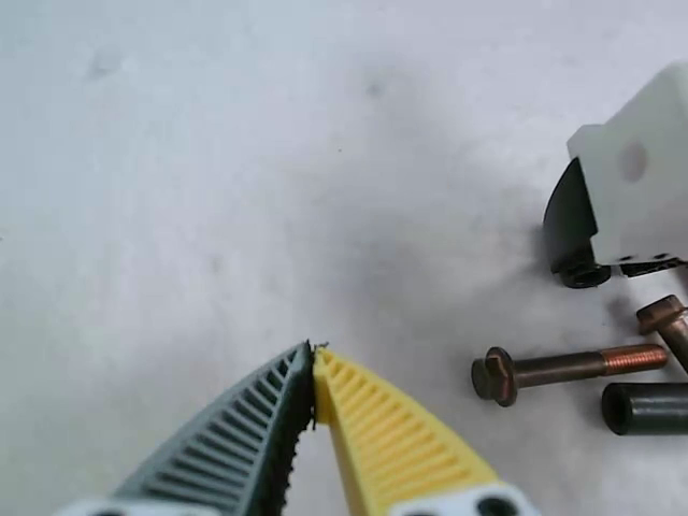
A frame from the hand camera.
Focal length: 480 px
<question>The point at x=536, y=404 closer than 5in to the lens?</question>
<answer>Nope</answer>
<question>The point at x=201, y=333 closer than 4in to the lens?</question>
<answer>Nope</answer>
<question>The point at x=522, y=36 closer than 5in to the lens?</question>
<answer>Nope</answer>
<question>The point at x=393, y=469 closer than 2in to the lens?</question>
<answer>Nope</answer>
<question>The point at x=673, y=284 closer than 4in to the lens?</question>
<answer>Nope</answer>
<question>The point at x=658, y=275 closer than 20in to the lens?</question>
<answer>Yep</answer>
